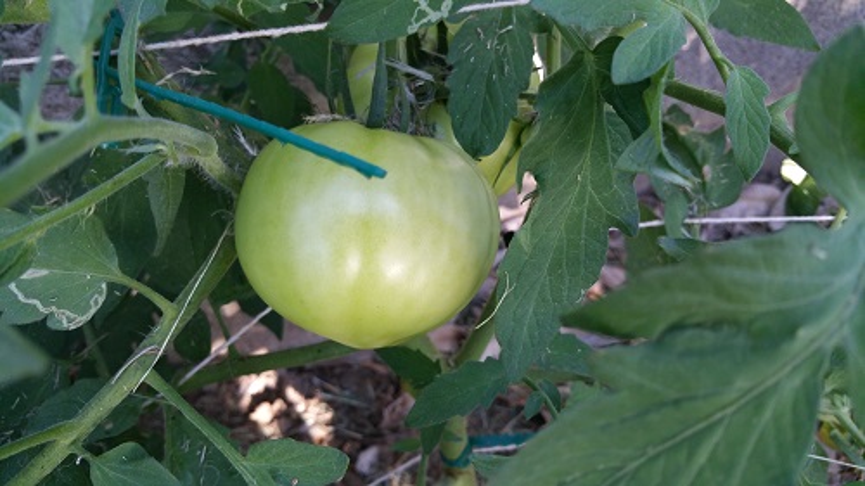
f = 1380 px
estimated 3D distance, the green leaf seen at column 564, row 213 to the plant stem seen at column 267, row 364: 179 mm
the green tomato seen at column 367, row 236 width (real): 77 mm
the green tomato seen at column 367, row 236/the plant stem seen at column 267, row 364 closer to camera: the green tomato
